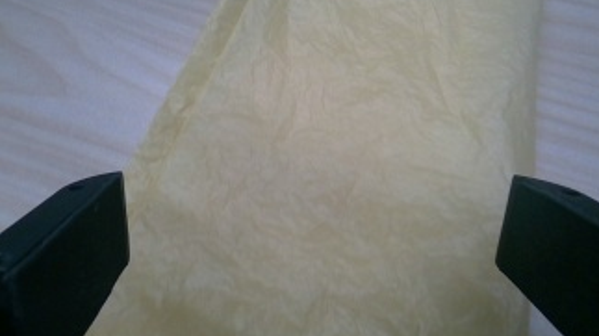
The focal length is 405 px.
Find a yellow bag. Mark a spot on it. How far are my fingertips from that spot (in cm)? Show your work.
Where the fingertips would meet: pixel (304, 180), depth ≈ 11.2 cm
Yellow bag: pixel (344, 165), depth ≈ 13.1 cm
Ahead = object depth - fingertip depth = 13.1 - 11.2 = 1.9 cm
Right of the fingertips ≈ 1.5 cm
Down from the fingertips ≈ -0.4 cm
Total distance = √(ahead² + right² + down²) = √(1.9² + 1.5² + (-0.4)²) = 2.5 cm
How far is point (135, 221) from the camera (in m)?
0.122
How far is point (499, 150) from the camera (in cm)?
13.3
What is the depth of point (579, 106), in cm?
14.3
